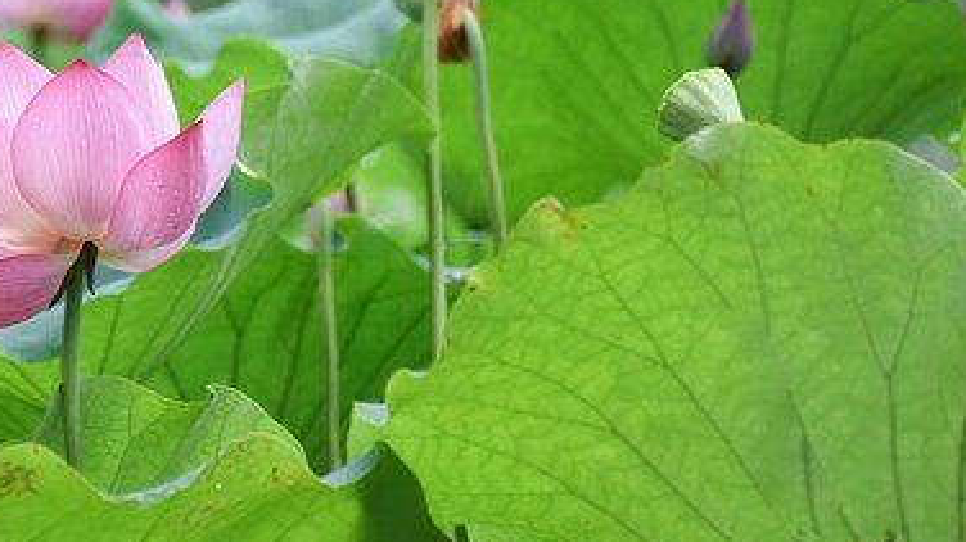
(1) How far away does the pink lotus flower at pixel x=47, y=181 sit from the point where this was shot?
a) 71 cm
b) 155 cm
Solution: b)
